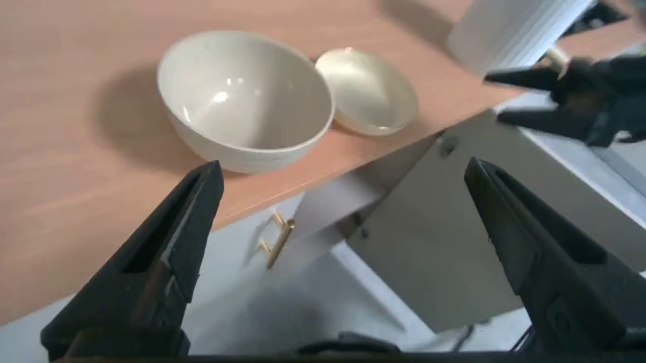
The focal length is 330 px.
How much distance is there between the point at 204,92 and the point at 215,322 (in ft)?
2.326

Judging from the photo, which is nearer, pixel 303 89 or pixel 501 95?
pixel 303 89

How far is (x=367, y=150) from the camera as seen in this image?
40.5cm

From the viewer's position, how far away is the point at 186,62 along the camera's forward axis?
31.9 cm

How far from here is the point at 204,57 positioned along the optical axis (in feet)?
1.102

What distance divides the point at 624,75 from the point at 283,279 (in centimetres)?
89.4

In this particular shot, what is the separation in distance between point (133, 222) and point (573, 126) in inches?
15.48

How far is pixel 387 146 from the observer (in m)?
0.420

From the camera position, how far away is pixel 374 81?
1.539ft

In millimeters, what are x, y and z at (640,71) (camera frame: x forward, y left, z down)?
(289, -283, -103)

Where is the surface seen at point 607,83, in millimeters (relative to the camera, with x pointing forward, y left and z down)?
(297, -261, -94)

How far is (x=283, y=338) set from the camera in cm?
93.1

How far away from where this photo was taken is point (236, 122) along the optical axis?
359mm

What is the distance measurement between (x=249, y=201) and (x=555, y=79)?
35.1cm

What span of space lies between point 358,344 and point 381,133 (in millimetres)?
551

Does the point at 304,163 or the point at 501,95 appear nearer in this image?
the point at 304,163

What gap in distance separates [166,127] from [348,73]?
0.841 feet

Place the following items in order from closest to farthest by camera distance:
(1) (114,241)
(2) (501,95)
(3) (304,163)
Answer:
1. (1) (114,241)
2. (3) (304,163)
3. (2) (501,95)

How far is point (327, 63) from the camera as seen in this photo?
1.450 ft

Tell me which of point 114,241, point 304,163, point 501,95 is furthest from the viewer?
point 501,95

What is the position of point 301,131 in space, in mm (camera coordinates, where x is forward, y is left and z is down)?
(345, 22, -57)

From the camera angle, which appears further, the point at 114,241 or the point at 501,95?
the point at 501,95

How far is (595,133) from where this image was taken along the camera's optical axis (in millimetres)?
293
